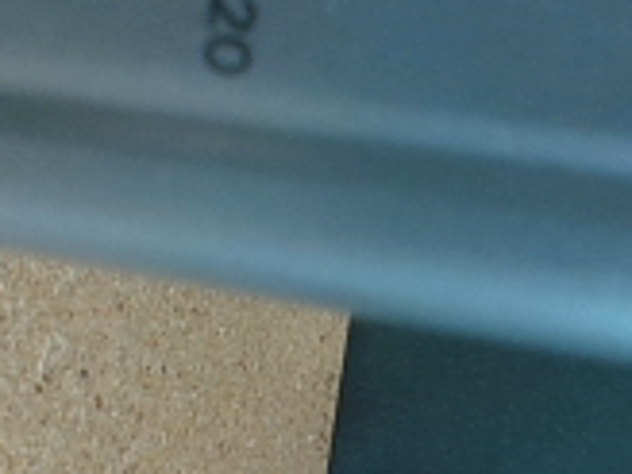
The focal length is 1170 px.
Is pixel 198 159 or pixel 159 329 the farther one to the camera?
pixel 159 329

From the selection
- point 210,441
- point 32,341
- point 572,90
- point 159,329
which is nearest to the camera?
point 572,90

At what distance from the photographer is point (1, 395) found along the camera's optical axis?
0.247m

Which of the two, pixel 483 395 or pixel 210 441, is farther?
pixel 483 395

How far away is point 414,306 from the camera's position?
0.208ft

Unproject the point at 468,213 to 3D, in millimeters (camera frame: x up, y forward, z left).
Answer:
(1, 62, -8)

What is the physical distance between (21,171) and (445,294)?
0.025 meters

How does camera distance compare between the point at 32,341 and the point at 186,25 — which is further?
the point at 32,341

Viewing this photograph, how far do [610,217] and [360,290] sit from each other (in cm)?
1.4

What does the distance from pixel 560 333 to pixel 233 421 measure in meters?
0.302

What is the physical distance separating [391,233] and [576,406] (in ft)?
1.188

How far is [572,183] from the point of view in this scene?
0.197 feet

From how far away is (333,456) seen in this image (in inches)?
17.53

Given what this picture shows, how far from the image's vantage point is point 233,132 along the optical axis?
0.065 meters

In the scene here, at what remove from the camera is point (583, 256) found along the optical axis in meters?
0.060

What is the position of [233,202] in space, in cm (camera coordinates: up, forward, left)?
(0.2, 6.5, 0.5)

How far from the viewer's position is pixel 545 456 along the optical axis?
16.25 inches

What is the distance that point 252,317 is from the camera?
359 millimetres

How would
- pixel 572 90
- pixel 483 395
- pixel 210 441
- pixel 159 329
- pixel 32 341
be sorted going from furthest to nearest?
pixel 483 395
pixel 210 441
pixel 159 329
pixel 32 341
pixel 572 90

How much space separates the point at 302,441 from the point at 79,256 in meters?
0.352

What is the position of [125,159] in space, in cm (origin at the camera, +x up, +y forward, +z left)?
(0.4, 6.7, 1.1)

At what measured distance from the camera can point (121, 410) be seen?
29.4 centimetres

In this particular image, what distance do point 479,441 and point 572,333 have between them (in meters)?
0.371
